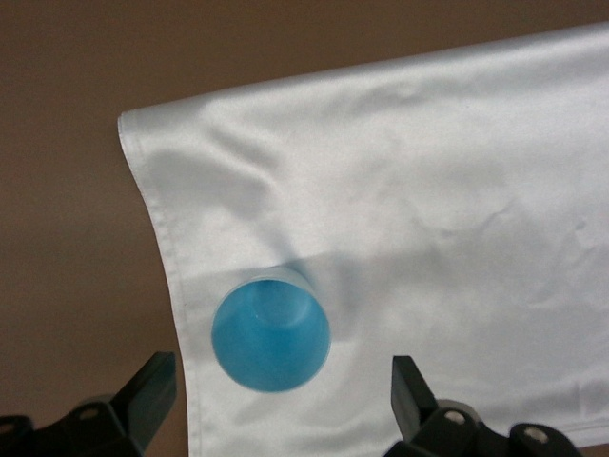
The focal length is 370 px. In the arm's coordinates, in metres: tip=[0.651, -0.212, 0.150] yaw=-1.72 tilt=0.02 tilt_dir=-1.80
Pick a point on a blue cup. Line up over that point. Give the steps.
Blue cup: at (271, 331)
Where the gripper would land: (292, 291)
Error right in the image ≈ -0.018 m
Error up in the image ≈ -0.033 m
Image right, in the arm's axes = (cos(yaw), sin(yaw)) = (cos(-1.72), sin(-1.72)) = (-0.149, -0.989)
Image up, in the arm's axes = (-sin(yaw), cos(yaw)) = (0.989, -0.149)
Move = error right * image right + error up * image up = -0.018 * (-0.149, -0.989) + (-0.033) * (0.989, -0.149) = (-0.030, 0.023) m
Goal = tip + move = (0.651, -0.212) + (-0.030, 0.023) = (0.621, -0.189) m
Distance to move = sqrt((-0.030)^2 + 0.023^2) = 0.038 m
Already lined up (within 0.02 m)? 0.038 >= 0.02, so no
